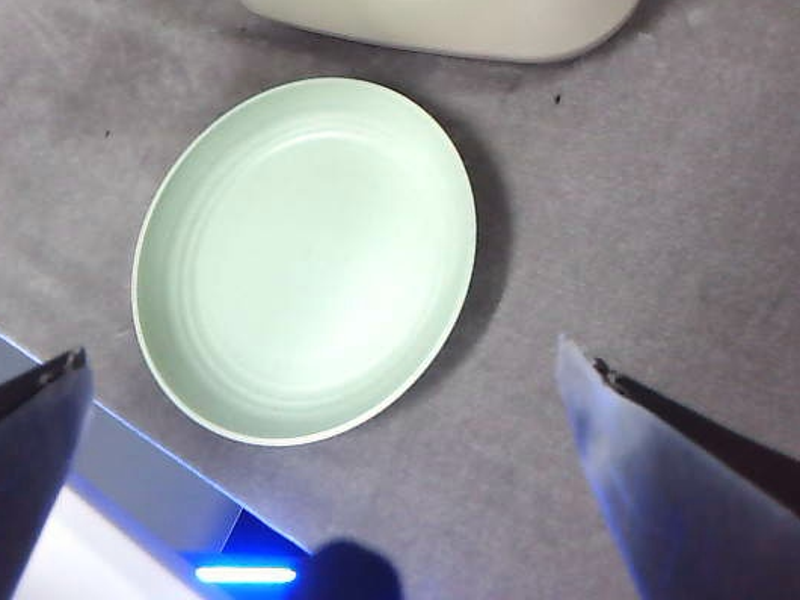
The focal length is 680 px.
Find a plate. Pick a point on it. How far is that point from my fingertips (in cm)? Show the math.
Where the fingertips would meet: pixel (331, 366), depth ≈ 13.4 cm
Plate: pixel (304, 253), depth ≈ 37.0 cm
Ahead = object depth − fingertip depth = 37.0 − 13.4 = 23.6 cm
Right of the fingertips ≈ -1.5 cm
Down from the fingertips ≈ -1.6 cm
Distance = √(ahead² + right² + down²) = √(23.6² + (-1.5)² + (-1.6)²) = 23.7 cm
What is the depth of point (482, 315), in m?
0.33
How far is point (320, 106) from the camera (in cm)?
38.6
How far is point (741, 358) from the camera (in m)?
0.28
